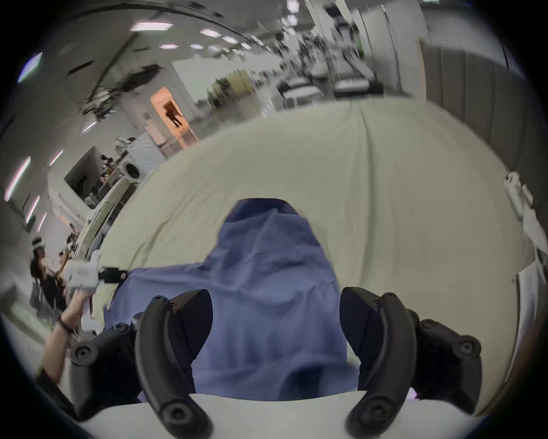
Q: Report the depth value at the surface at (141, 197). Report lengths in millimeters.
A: Approx. 704 millimeters.
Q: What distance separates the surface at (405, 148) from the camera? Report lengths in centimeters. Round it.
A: Approx. 27 centimeters.
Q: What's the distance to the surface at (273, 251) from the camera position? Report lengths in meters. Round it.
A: Approx. 0.22 meters.
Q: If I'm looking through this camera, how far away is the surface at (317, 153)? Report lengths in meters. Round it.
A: Approx. 0.36 meters.
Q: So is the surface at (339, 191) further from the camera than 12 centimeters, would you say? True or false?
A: True.
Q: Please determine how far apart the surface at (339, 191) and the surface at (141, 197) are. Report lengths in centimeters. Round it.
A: Approx. 96 centimeters.
